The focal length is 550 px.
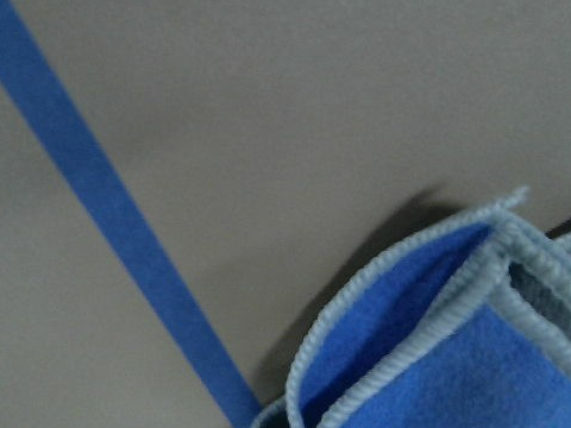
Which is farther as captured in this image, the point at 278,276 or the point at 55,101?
the point at 278,276

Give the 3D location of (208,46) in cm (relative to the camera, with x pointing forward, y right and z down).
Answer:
(11.0, -1.6, -3.4)

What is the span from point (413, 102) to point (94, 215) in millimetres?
76

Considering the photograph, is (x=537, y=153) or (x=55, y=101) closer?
(x=55, y=101)

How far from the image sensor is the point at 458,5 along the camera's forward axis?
0.119 metres

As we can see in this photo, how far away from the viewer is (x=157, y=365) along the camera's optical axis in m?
0.143

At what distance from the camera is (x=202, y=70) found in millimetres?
112

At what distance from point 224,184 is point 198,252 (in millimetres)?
18

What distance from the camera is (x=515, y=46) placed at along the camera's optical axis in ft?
0.417

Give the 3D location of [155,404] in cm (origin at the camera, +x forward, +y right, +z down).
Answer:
(14.8, -3.5, 5.2)

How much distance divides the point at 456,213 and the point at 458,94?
0.032 meters

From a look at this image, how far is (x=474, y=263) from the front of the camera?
0.140m

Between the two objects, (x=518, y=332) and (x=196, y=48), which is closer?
(x=196, y=48)

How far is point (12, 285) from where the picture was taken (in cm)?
12.3

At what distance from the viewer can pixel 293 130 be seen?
123mm

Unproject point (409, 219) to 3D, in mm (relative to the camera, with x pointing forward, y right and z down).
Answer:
(142, 32, 1)

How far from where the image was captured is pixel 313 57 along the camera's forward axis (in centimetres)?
11.7

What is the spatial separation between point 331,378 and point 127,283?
0.057m

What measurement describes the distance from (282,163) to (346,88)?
2.2 centimetres

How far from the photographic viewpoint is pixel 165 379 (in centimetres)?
14.5

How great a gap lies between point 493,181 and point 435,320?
0.038 m
